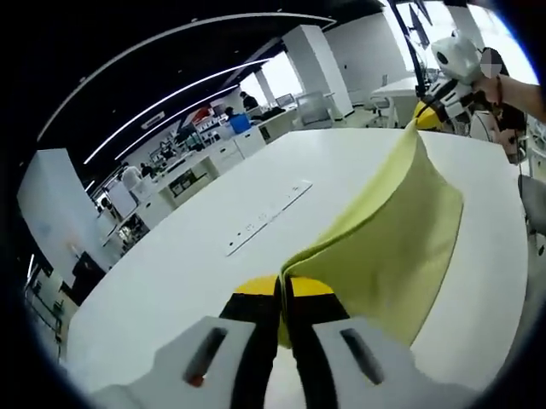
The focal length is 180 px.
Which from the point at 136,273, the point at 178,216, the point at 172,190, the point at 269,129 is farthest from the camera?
the point at 172,190

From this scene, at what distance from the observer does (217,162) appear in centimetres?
214.0

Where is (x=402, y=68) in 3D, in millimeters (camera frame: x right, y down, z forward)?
(2935, -3195, 2710)

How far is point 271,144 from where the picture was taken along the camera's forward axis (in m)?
1.041

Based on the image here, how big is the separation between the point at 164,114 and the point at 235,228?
6.750 meters

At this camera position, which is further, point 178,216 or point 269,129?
point 269,129

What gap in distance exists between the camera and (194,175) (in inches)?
173.12

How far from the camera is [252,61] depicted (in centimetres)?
459.6

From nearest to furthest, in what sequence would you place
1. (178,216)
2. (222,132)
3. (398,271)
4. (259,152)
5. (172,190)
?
(398,271), (178,216), (259,152), (222,132), (172,190)

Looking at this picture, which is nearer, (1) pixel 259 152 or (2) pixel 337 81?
(1) pixel 259 152

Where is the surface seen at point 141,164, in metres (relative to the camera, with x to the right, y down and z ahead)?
(-4.981, -1.287, 4.887)

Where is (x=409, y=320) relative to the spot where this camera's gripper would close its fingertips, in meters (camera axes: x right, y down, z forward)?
(0.158, 0.097, 0.015)

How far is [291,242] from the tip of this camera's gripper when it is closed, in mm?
222

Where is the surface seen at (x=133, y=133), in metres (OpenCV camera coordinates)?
(-5.120, -2.319, 4.341)

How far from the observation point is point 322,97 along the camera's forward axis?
2392 millimetres

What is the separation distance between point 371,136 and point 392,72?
449.2 cm

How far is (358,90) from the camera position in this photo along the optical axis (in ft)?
13.270

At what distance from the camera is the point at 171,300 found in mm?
318

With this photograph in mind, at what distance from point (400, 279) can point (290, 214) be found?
0.922 ft

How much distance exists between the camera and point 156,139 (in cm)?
507.1

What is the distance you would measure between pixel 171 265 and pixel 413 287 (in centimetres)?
57.2

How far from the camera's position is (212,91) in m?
5.622

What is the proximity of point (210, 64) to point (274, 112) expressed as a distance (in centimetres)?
316.8

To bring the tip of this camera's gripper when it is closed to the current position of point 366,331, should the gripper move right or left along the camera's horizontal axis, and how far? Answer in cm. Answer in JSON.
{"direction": "right", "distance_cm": 3.6}

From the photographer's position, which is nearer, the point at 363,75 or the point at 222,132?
the point at 222,132

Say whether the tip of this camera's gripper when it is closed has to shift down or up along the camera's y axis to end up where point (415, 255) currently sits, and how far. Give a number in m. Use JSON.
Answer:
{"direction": "down", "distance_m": 0.025}

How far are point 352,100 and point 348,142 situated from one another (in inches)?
195.27
